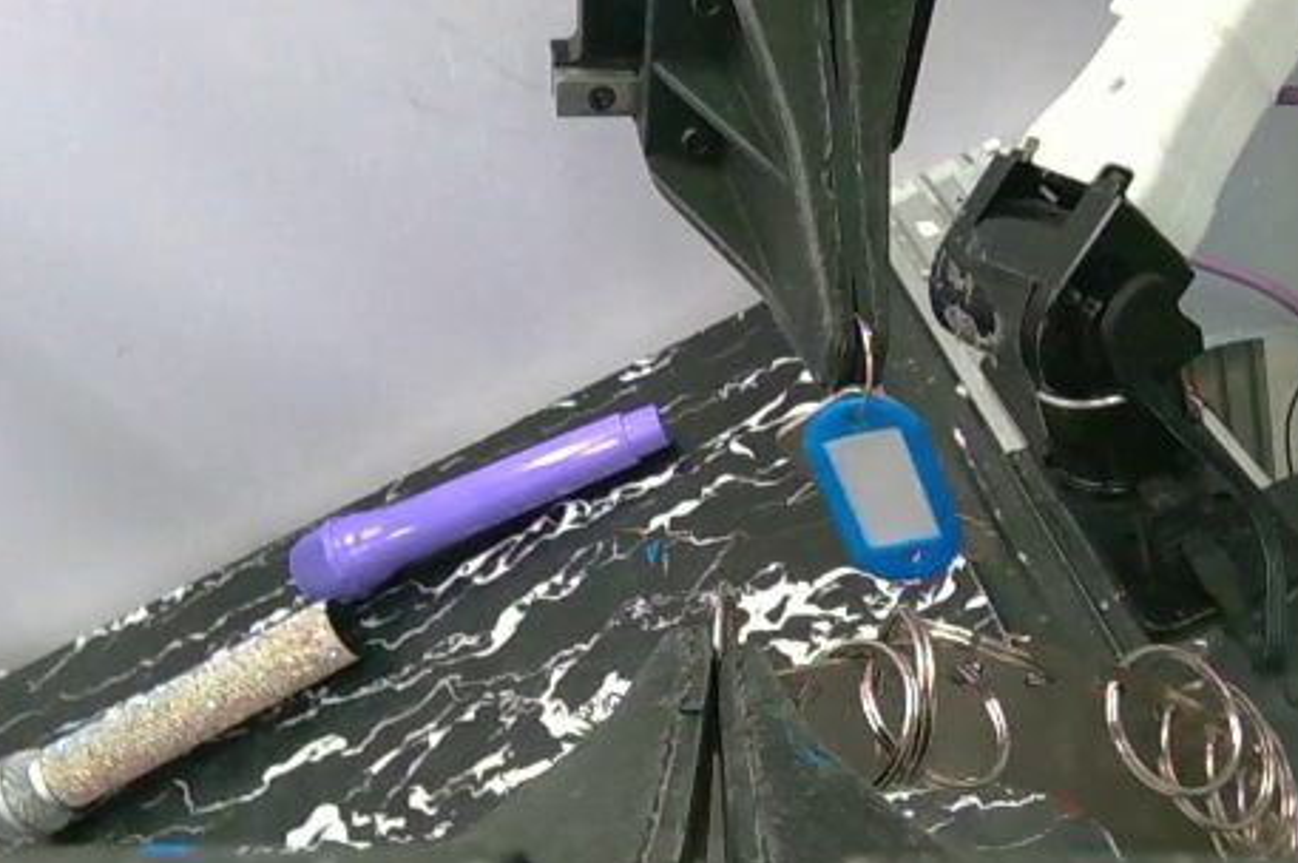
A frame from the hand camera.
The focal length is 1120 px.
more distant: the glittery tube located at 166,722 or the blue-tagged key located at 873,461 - the glittery tube
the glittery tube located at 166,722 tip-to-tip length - 18.5 centimetres
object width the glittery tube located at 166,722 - 3.8 centimetres
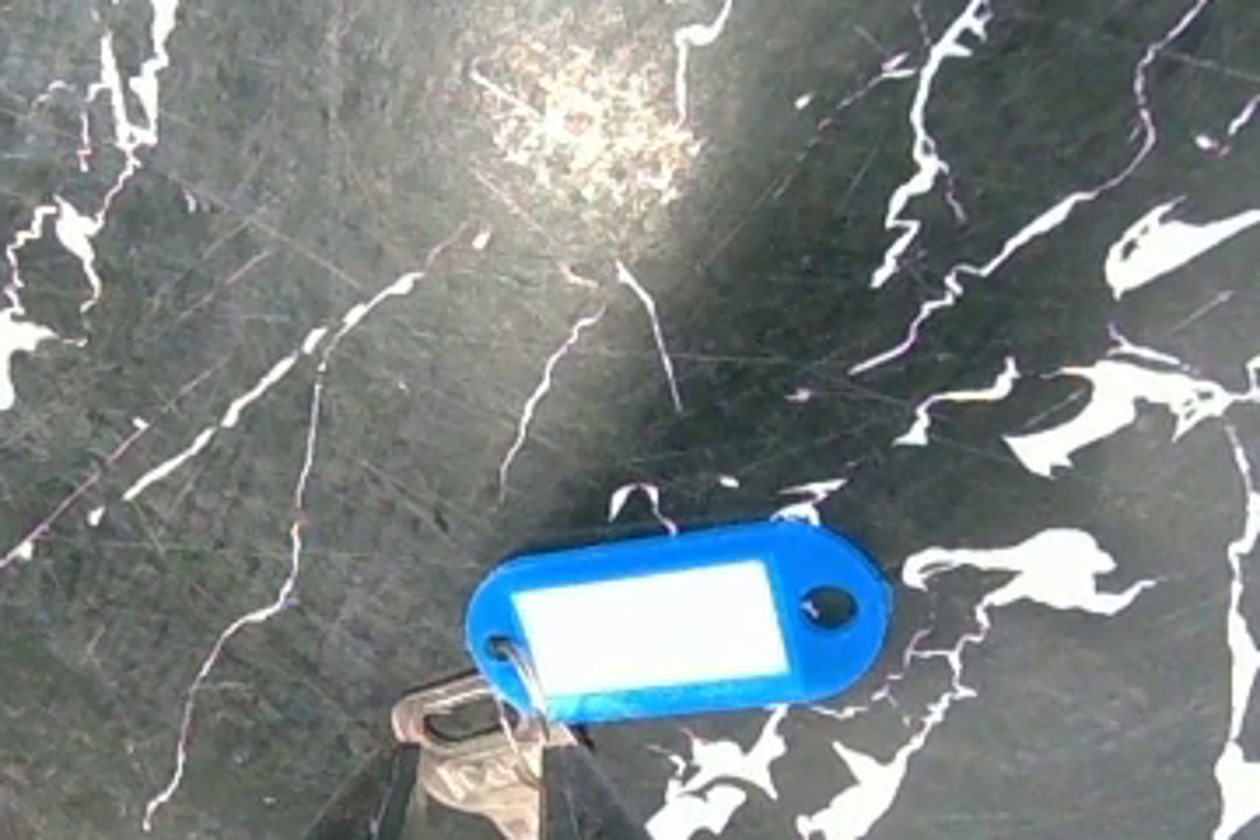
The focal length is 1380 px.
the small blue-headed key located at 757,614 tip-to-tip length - 4.9 centimetres
